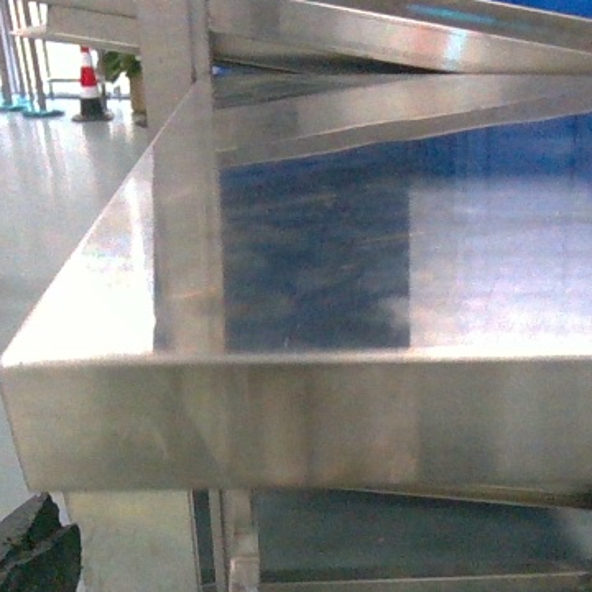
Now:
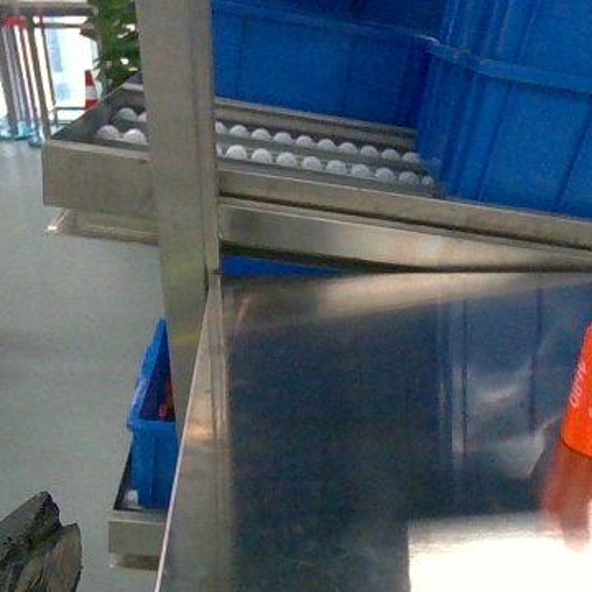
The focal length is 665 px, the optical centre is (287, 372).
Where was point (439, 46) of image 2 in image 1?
out of view
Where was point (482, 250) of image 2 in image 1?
[515, 49]
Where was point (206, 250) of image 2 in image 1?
[194, 47]
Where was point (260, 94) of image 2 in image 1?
out of view
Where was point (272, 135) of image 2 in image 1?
out of view
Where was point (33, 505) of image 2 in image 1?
on the gripper
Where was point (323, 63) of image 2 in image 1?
out of view
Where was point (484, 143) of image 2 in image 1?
out of view
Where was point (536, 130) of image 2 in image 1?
out of view
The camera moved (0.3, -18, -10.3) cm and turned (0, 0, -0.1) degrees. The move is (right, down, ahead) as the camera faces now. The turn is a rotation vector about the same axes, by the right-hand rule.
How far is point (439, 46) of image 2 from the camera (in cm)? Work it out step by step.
Match in image 1: out of view, so can't triangulate
Estimated depth ≈ 90.5 cm
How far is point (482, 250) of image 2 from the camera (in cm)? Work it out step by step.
Match in image 1: (515, 49)
Lens distortion: small
Without the rotation = (515, 49) rotated by (0, 0, 0.1) degrees = (516, 49)
Parallax in y = 49 - 250 = -201 px
Pixels from centre = 49 - 372 = -323 px
Depth = (focal length × move down - pixels from centre × move ahead) / parallax = (665 × (-18) - (-323) × (-10.3)) / (-201) = (-11970 - 3326.9) / (-201) = -15296.9 / (-201) = 76.1 cm
